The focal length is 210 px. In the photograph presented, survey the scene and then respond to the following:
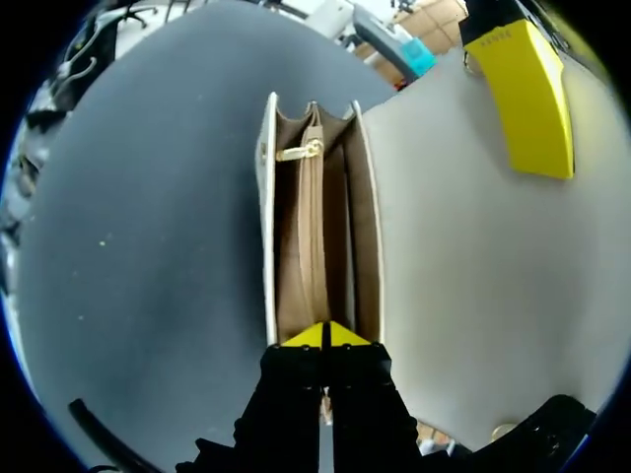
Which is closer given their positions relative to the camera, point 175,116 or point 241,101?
point 175,116

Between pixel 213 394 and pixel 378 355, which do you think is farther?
pixel 213 394

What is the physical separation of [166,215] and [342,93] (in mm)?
377

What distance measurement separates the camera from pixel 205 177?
0.177 m

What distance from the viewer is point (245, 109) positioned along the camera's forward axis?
0.209 meters

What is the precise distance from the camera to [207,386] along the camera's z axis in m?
0.145

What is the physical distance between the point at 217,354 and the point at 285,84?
0.370m

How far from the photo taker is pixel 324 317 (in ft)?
0.365

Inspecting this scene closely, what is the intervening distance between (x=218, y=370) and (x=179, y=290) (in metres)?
0.085

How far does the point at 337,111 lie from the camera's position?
1.029 feet

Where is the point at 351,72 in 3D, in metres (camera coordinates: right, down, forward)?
(0.062, -0.418, 0.376)

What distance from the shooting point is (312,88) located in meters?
0.286

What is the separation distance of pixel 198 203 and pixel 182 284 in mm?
77

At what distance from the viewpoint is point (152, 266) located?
0.450 ft

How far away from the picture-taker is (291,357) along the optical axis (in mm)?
76

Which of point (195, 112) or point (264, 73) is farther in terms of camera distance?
point (264, 73)

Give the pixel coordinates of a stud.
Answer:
[503, 430]

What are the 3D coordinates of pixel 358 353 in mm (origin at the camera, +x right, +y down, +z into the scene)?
(13, 45, 77)
